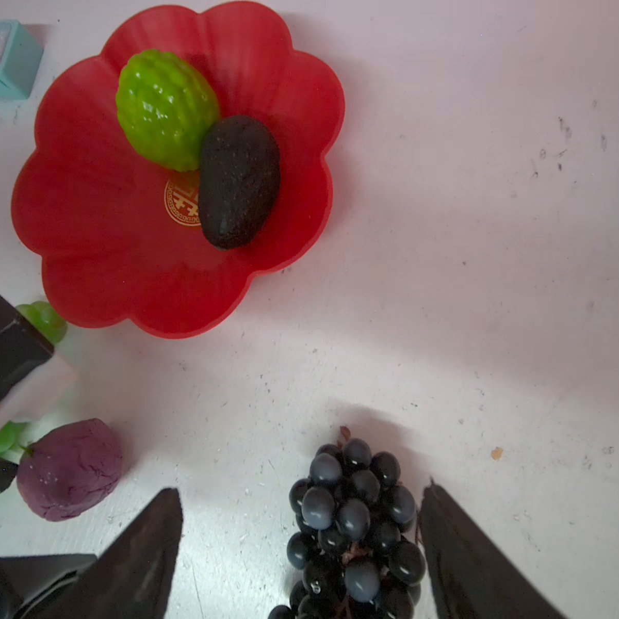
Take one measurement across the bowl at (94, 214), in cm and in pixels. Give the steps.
Real span ≈ 25.1 cm
Opposite edges: (42, 279), (314, 56)
Apparent span = √((314 - 42)² + (279 - 56)²) = 352 px
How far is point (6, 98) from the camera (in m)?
0.360
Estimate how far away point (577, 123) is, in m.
0.264
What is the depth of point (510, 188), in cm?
26.1
